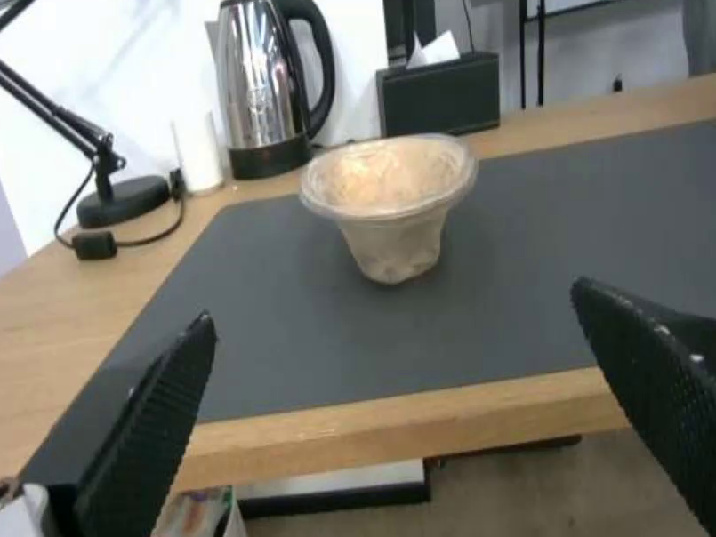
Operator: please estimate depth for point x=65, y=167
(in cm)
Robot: I'd estimate 89.6 centimetres.
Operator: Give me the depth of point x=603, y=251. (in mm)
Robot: Maybe 348 millimetres.
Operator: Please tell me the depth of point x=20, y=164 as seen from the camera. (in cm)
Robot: It's 89.6 centimetres away.
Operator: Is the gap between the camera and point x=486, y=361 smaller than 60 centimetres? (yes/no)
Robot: Yes.
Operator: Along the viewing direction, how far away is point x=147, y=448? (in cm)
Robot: Its depth is about 8.1 centimetres.
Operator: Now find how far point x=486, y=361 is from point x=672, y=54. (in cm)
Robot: Around 317.4 centimetres.
